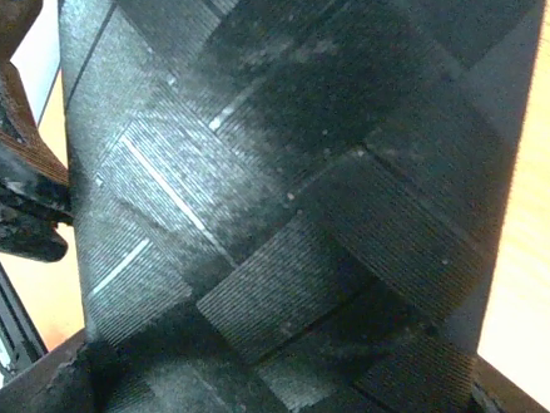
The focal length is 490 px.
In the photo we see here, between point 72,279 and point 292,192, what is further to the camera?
point 72,279

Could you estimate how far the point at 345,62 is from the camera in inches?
2.07

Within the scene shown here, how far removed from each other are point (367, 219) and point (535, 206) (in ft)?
0.73

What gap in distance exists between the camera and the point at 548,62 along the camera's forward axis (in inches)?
9.54

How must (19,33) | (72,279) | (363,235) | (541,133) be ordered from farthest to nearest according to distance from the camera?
1. (72,279)
2. (541,133)
3. (19,33)
4. (363,235)

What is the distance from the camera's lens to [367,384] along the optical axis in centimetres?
6.4

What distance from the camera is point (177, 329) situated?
72 mm

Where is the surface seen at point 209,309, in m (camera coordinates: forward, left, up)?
(0.069, 0.009, -0.014)

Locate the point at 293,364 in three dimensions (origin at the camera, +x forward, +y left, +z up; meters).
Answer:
(0.065, -0.002, -0.021)

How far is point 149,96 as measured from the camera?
62mm

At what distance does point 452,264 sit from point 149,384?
0.05m

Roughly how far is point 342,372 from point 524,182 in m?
0.22

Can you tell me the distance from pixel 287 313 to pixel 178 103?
3.0 centimetres

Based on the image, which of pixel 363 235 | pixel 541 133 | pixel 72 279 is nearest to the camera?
pixel 363 235

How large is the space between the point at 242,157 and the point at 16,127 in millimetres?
70

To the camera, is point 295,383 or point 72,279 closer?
point 295,383

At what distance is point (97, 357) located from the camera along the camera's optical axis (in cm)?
7.8

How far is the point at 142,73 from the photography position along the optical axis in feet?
0.20

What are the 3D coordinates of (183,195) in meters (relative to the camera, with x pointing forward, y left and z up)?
(0.066, 0.012, 0.002)

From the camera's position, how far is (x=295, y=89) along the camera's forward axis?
5.6 centimetres

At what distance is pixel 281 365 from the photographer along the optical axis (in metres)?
0.07

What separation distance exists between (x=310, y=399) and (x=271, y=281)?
0.02m

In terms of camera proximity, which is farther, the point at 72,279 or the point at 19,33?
the point at 72,279
